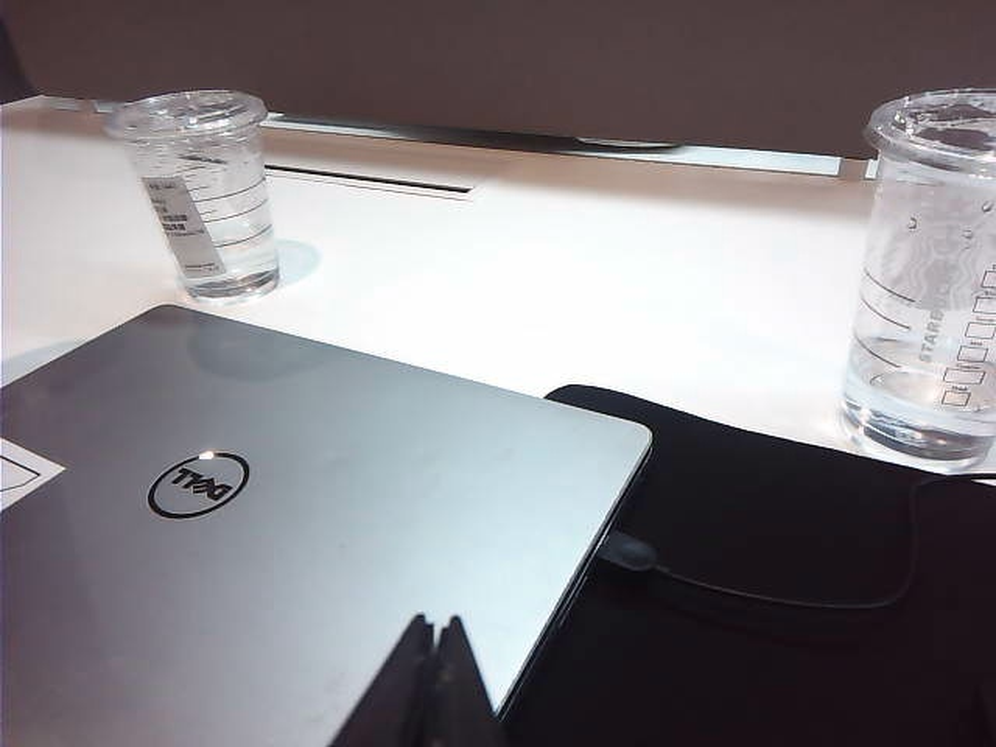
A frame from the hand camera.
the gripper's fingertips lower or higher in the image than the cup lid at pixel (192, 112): Lower.
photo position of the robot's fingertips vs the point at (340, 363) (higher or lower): Lower.
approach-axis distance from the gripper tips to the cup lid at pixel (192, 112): 15.3in.
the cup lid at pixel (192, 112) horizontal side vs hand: Left.
